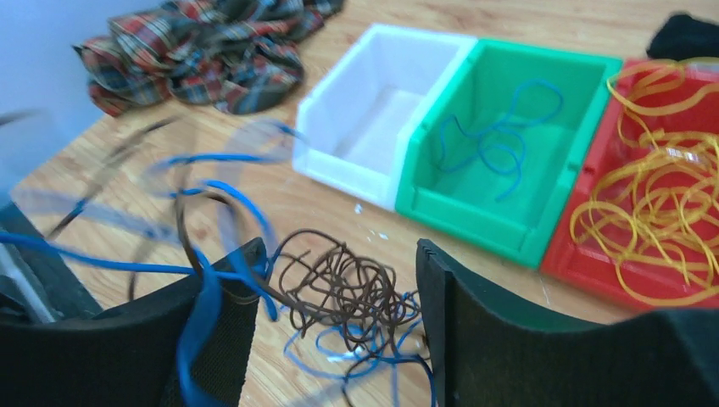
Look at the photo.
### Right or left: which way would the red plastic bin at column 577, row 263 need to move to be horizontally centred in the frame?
left

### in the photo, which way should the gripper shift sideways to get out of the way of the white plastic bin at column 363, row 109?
left

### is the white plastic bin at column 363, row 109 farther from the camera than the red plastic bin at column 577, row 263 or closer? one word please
farther

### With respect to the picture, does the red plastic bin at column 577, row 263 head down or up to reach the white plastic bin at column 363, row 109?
up

